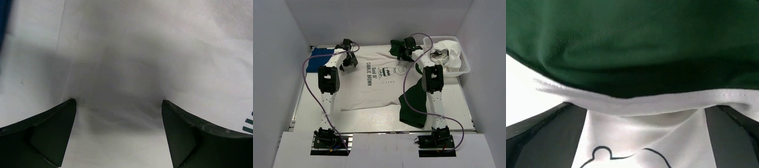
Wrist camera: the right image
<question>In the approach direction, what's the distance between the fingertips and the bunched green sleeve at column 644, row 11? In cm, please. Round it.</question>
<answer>4</answer>
